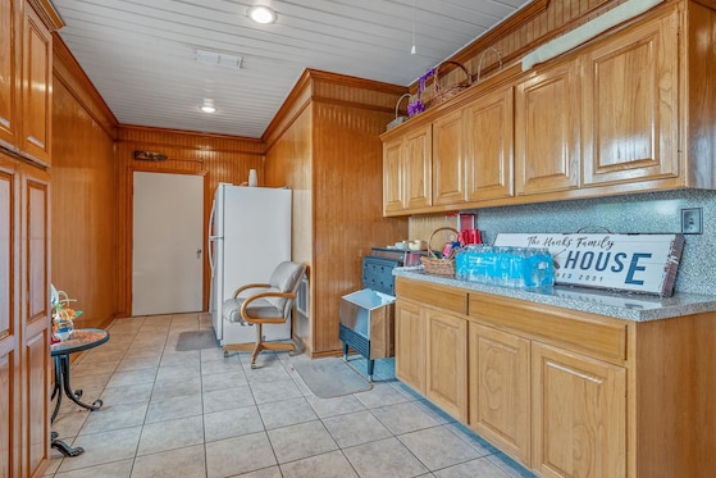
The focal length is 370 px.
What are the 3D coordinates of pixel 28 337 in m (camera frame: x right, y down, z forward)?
(-1.40, 0.42, 1.49)

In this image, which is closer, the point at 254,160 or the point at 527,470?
the point at 527,470

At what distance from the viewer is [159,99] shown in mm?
4158

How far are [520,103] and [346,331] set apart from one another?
2252 mm

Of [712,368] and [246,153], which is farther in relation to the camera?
[246,153]

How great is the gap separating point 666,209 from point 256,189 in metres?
3.42

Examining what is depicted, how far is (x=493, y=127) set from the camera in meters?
2.38

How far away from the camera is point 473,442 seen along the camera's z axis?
2.17 m

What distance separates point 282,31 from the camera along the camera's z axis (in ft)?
9.19

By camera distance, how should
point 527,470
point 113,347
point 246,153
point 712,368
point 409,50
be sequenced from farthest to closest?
point 246,153, point 113,347, point 409,50, point 527,470, point 712,368

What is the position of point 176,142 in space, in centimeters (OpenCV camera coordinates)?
(-279, -147, 547)

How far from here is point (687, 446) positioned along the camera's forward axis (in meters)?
1.51

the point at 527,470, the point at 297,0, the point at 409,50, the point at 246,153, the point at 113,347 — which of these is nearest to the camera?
the point at 527,470

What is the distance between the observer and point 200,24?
268cm

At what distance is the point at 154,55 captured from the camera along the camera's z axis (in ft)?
10.3

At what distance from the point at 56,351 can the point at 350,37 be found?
291 cm

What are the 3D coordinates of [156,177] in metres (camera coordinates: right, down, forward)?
(-3.03, -0.93, 5.37)

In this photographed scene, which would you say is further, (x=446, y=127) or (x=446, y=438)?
(x=446, y=127)

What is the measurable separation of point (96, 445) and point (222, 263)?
210 centimetres

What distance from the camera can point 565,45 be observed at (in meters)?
1.86

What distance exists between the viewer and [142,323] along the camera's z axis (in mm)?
4848

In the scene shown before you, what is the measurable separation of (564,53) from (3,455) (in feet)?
9.81

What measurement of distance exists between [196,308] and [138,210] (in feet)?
5.56
